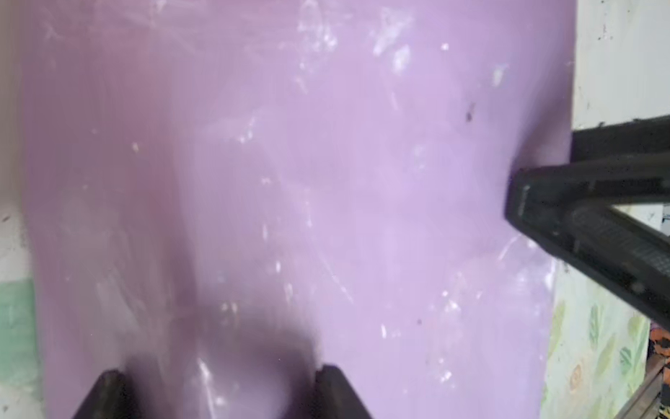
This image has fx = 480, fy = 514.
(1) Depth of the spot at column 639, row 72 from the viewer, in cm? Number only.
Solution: 47.6
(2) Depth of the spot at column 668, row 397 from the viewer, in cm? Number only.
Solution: 72.0
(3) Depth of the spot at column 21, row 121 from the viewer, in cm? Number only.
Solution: 11.4
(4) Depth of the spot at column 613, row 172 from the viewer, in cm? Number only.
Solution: 12.7
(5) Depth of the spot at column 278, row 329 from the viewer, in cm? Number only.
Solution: 9.6
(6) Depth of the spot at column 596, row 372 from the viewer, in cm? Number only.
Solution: 52.5
